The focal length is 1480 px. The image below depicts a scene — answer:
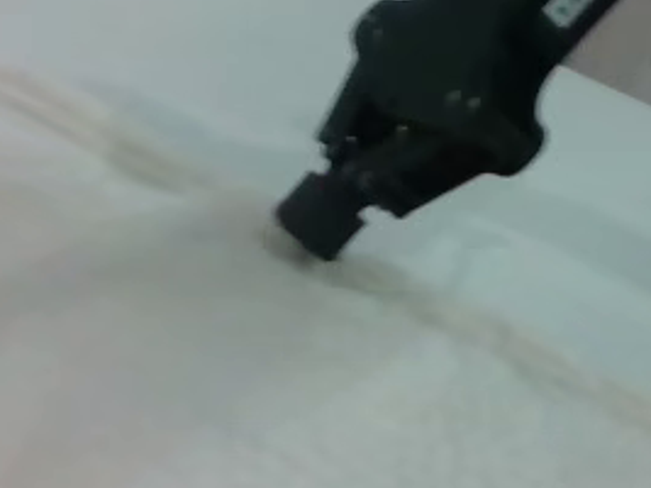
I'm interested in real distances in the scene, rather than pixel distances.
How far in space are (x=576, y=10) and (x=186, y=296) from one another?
0.429 ft

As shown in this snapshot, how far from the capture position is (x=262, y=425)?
35.9 centimetres

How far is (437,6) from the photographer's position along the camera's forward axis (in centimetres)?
41.2

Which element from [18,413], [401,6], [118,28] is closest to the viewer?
[18,413]

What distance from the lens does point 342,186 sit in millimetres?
415

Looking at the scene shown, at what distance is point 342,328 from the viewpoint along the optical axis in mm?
420

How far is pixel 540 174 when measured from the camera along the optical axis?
0.63m

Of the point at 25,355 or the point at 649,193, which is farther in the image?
the point at 649,193

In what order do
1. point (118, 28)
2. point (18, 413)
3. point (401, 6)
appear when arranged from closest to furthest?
point (18, 413) < point (401, 6) < point (118, 28)

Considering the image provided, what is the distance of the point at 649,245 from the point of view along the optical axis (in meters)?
0.59

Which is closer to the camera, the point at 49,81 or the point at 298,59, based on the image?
the point at 49,81

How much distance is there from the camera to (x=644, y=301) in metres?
0.53

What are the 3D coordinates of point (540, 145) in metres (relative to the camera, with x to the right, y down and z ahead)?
(0.056, -0.026, 0.387)

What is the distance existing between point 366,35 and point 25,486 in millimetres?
177

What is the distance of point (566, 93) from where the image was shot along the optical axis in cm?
76.9

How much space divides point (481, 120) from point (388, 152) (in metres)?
0.03

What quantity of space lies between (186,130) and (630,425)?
0.642 ft

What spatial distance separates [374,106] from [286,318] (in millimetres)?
65

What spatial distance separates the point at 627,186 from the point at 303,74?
151mm

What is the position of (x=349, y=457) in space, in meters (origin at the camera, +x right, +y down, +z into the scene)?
(0.006, 0.052, 0.359)

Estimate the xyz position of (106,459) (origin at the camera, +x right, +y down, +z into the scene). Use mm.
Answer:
(-48, 47, 325)

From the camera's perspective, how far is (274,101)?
59.3 centimetres

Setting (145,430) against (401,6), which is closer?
(145,430)
